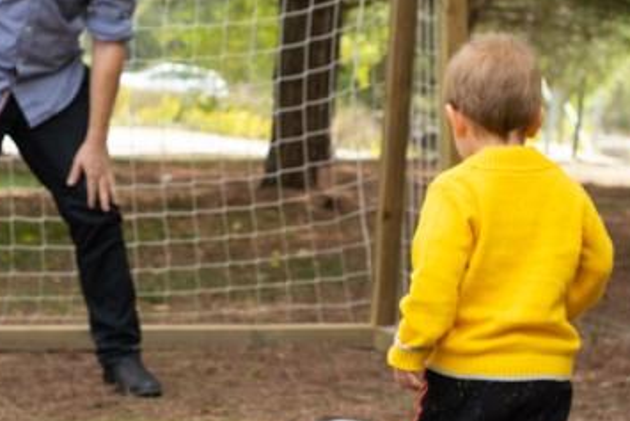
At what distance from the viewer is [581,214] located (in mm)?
7332

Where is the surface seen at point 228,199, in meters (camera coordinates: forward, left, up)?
(25.31, 0.59, 0.07)

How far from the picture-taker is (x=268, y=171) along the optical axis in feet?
72.6

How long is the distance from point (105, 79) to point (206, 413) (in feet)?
3.68

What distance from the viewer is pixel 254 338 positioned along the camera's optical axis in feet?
47.7

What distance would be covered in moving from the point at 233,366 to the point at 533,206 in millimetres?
6621

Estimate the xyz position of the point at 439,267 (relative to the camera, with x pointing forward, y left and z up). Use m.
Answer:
(7.03, -0.24, -0.11)

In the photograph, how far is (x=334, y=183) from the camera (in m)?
25.8

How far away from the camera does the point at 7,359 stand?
544 inches

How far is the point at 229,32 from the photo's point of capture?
29.1 metres

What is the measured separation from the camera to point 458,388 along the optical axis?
7.25 m

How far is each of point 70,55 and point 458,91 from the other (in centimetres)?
503

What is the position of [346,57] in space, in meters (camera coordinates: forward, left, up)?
(35.50, -0.31, 1.46)

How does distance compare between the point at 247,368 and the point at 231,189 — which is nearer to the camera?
the point at 247,368

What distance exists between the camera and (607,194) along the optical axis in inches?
1455

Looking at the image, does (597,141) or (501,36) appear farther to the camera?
(597,141)

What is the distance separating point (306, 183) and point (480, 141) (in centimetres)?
1421

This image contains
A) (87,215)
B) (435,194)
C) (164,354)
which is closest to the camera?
(435,194)

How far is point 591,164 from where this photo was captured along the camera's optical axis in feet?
174

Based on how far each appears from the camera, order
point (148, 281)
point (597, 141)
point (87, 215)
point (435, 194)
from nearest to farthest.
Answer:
point (435, 194) < point (87, 215) < point (148, 281) < point (597, 141)

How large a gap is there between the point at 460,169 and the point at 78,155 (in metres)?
4.82

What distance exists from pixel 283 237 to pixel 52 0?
10.4 meters

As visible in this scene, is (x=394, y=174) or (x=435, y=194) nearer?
(x=435, y=194)
